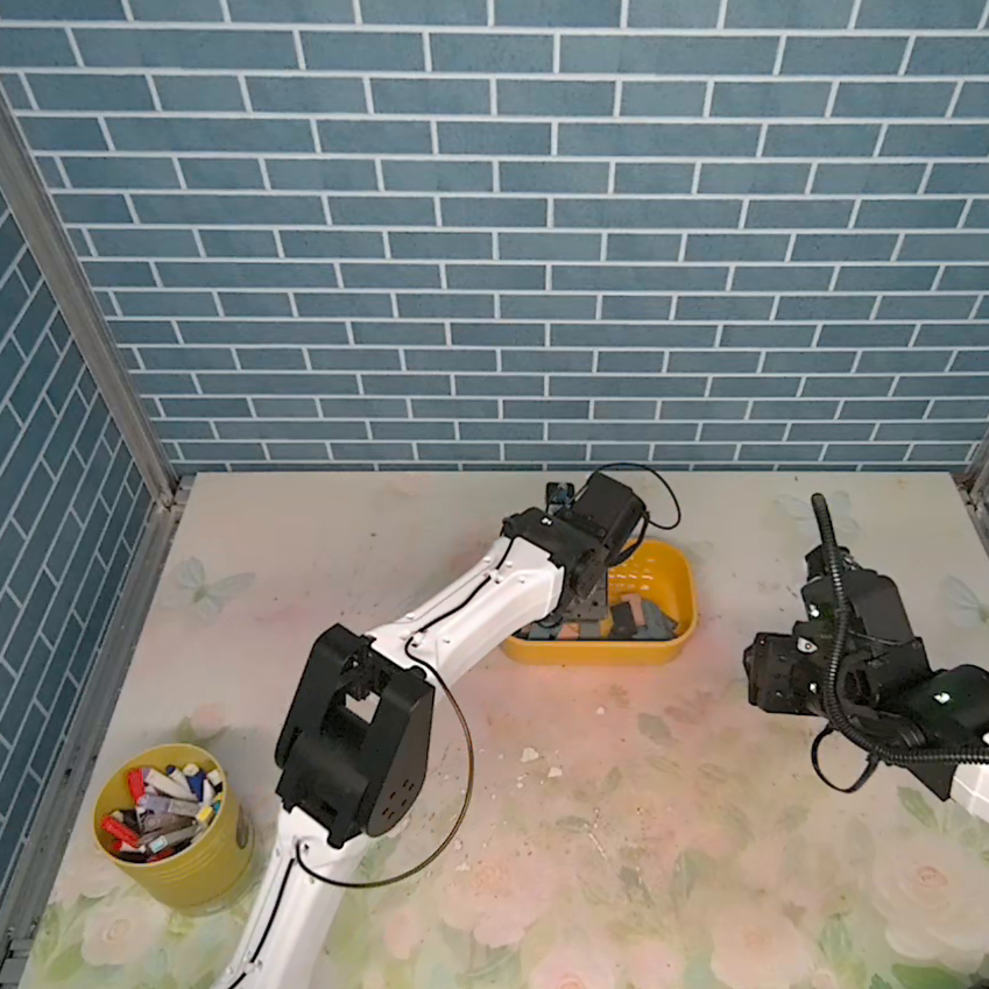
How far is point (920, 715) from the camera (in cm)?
56.4
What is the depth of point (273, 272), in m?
1.01
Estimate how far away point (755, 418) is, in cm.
118.0
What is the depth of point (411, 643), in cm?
59.8
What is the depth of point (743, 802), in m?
0.93
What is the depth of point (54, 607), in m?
0.99
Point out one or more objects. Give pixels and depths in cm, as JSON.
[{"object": "yellow cup of pens", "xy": [163, 814], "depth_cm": 80.6}]
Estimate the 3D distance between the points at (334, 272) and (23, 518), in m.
0.44
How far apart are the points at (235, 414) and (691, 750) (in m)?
0.75
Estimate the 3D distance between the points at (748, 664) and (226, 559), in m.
0.70
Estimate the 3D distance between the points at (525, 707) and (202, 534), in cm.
52.7
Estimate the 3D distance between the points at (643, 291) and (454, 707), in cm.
66.4
